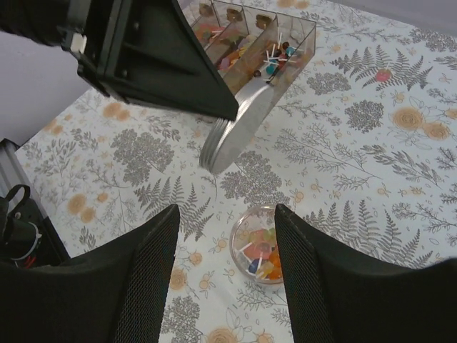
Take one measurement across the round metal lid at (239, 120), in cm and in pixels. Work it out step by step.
True span ≈ 7.5 cm
Edge pixels: (207, 169), (265, 82)
Apparent span = √((265 − 207)² + (169 − 82)²) = 105 px
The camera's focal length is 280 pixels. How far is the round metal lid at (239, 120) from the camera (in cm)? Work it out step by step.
Distance from the camera = focal length × true span ÷ apparent span = 280 × 7.5 ÷ 105 = 20.0 cm
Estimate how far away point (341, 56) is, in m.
0.51
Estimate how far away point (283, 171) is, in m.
0.43
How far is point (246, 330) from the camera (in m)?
0.35
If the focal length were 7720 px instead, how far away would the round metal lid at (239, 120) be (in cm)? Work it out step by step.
Distance from the camera = focal length × true span ÷ apparent span = 7720 × 7.5 ÷ 105 = 551.4 cm
